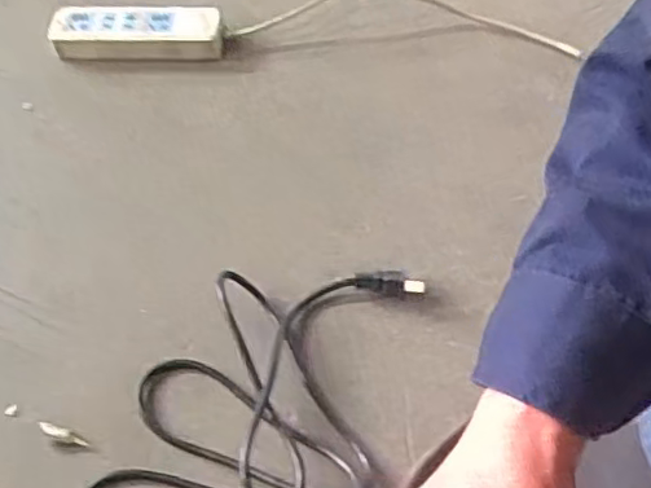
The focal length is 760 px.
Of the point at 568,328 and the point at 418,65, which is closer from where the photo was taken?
the point at 568,328

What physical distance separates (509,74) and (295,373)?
402 millimetres

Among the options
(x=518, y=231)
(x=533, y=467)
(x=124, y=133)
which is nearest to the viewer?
(x=533, y=467)

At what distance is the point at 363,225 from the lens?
0.69 m

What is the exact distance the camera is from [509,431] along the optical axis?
0.28m

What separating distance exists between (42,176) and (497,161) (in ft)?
1.45

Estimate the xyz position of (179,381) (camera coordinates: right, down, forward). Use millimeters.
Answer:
(-116, 109, 603)

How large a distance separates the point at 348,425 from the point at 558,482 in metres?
0.32

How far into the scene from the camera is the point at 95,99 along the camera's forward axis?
792 mm

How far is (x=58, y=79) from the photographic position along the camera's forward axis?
2.718 ft

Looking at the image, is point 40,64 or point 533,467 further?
point 40,64

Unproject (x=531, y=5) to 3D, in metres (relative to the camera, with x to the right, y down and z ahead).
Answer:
(0.235, -0.272, 0.868)

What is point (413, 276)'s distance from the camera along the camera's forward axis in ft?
2.14

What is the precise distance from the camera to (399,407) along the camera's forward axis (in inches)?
23.21

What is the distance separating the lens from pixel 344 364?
2.010 feet

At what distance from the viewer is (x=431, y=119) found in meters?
0.76

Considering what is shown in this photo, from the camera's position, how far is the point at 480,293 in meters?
0.64

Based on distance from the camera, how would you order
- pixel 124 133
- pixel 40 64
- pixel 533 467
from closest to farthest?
1. pixel 533 467
2. pixel 124 133
3. pixel 40 64

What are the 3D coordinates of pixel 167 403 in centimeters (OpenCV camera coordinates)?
(-12.4, 12.5, 59.4)

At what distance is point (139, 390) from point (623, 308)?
42.1 cm

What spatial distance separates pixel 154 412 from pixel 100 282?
146 millimetres

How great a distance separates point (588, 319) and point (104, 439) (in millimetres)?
423
